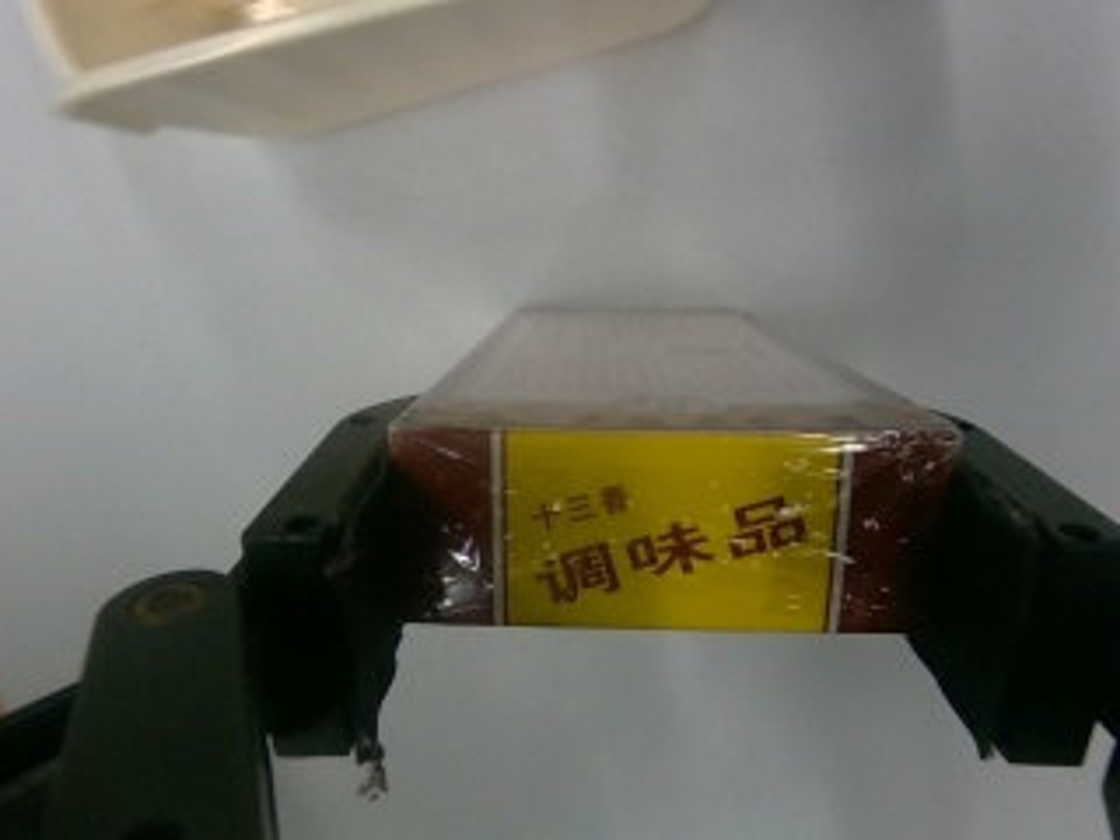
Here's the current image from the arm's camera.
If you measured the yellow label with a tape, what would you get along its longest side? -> I'd say 1.2 inches.
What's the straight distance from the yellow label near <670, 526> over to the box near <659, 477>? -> It comes to 0.2 inches.
